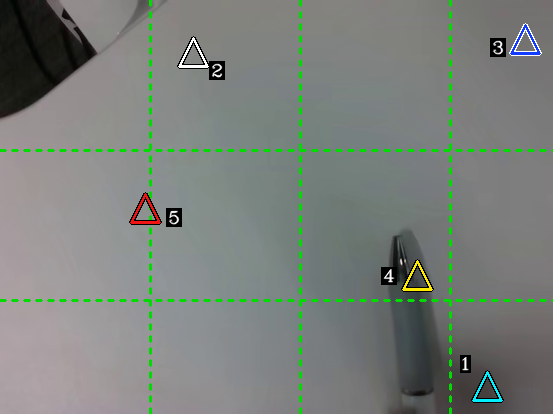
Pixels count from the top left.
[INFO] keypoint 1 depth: 191 mm
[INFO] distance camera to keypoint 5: 200 mm
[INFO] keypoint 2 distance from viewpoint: 199 mm
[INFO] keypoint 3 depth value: 191 mm
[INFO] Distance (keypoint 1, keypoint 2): 164 mm
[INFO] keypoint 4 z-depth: 193 mm
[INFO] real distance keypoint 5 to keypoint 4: 105 mm
